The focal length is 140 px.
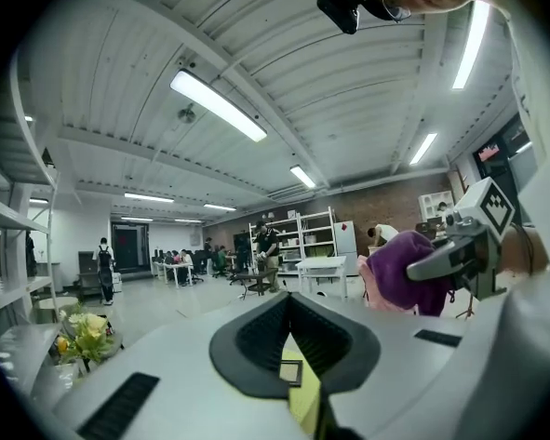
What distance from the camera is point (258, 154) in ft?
8.604

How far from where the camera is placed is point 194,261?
4.816 metres

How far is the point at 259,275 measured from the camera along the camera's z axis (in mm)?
2421

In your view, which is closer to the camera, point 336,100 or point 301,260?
point 336,100

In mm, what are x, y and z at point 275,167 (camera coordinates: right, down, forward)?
(-8, -1239, 3215)

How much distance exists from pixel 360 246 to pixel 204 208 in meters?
5.685

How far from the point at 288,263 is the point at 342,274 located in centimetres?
271.4

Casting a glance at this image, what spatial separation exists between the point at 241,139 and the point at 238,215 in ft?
13.317

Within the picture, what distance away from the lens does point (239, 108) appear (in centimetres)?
122.5

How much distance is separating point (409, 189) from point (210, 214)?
723.4cm

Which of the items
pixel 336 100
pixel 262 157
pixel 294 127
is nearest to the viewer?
pixel 336 100

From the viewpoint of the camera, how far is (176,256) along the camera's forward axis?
4877mm

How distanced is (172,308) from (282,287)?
8.648 feet

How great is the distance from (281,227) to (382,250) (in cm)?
482.4

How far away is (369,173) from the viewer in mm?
3639

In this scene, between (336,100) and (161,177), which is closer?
(336,100)

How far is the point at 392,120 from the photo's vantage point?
5.239ft

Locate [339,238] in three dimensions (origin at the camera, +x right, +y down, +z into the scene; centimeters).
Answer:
(175.3, 50.7, 357.1)

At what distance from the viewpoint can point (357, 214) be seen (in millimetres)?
3890

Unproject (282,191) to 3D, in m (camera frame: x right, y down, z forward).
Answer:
(0.235, -0.933, 4.447)

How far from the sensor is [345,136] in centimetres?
213.7

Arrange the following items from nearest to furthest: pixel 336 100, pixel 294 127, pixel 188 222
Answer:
pixel 336 100 < pixel 294 127 < pixel 188 222

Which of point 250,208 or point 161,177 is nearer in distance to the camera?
point 161,177
